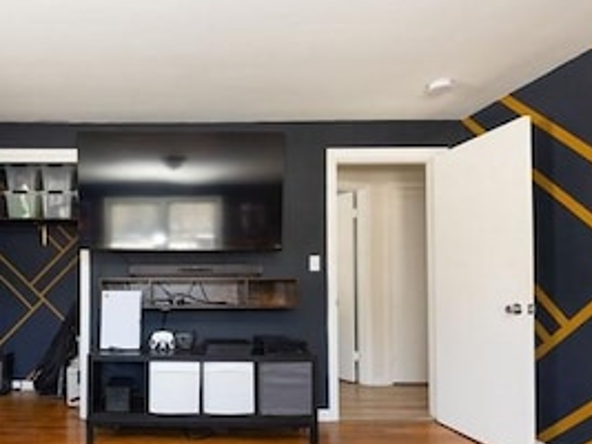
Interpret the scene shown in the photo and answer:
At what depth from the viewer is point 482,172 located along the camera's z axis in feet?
12.2

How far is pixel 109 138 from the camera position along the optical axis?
11.7ft

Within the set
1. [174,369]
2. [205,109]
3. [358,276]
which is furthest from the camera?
[358,276]

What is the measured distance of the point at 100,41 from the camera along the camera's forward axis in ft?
8.50

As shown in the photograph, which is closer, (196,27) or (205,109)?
(196,27)

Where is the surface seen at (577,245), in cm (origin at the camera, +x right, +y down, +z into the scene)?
(147, 18, 339)

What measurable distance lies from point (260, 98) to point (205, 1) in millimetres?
1300

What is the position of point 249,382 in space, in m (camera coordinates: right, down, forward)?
(-0.35, 1.09, 3.31)

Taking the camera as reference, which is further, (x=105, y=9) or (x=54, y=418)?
(x=54, y=418)

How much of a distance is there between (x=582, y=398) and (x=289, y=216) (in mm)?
2103

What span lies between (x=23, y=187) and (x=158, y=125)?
1371 mm

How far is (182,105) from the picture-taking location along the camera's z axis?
12.0 feet

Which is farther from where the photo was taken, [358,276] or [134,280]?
[358,276]

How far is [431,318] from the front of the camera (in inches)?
163

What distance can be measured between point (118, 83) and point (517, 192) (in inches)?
97.3

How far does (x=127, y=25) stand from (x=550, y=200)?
8.79 ft

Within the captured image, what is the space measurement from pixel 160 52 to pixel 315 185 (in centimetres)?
176

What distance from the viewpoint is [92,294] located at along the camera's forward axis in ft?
12.1

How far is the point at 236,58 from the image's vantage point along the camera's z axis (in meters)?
2.99

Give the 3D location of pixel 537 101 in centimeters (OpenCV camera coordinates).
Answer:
(135, -69, 373)

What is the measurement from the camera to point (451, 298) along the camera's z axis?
3.92 m

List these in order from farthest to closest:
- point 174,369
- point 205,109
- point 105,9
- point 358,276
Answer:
point 358,276
point 205,109
point 174,369
point 105,9

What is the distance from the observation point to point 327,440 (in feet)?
11.3
